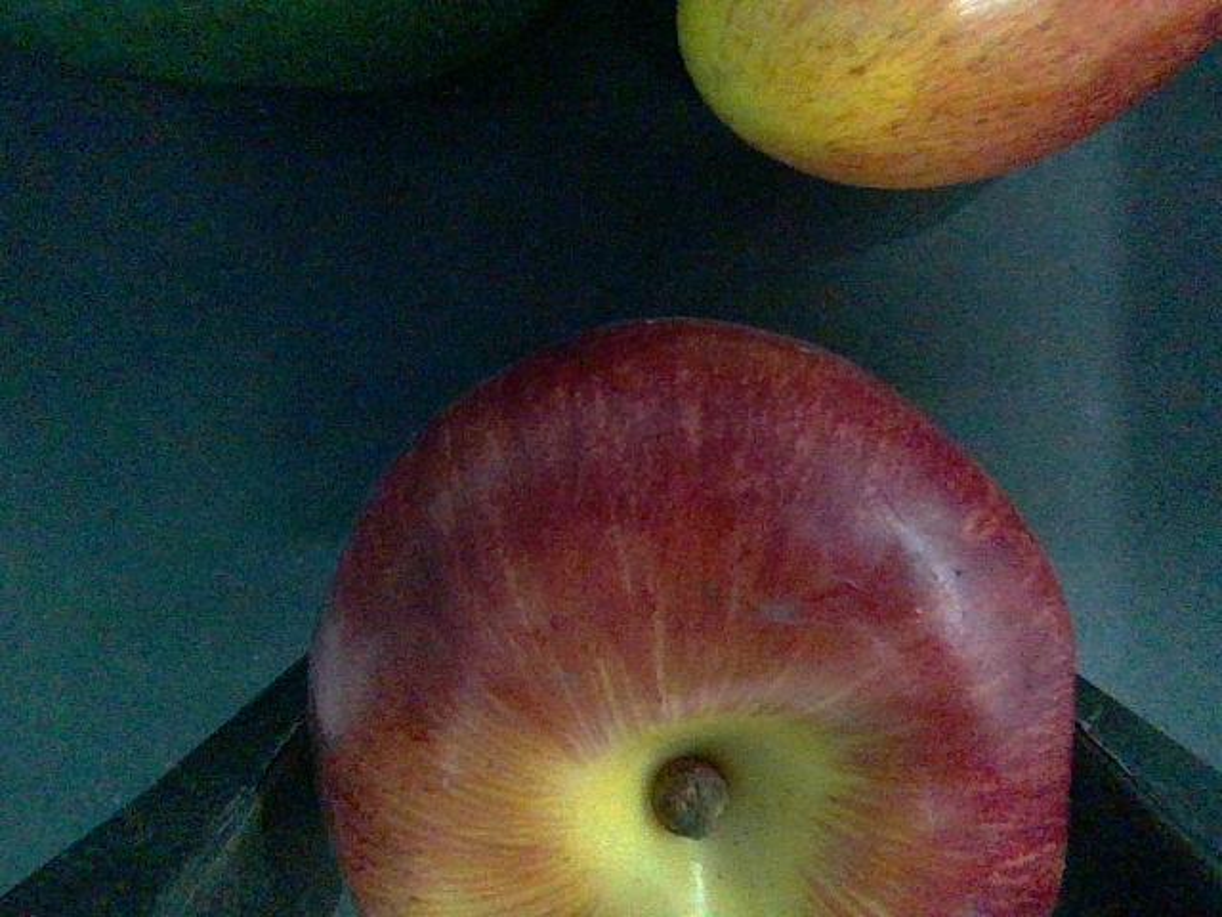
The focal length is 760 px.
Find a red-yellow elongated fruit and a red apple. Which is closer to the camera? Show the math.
Red-yellow elongated fruit: pixel (917, 86), depth ≈ 8.3 cm
Red apple: pixel (697, 633), depth ≈ 6.2 cm
Comparison: 6.2 < 8.3
Answer: red apple
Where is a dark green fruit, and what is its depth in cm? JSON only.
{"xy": [270, 29], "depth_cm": 9.0}
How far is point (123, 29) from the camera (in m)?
0.089
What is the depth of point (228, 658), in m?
0.137
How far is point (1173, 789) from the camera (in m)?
0.068
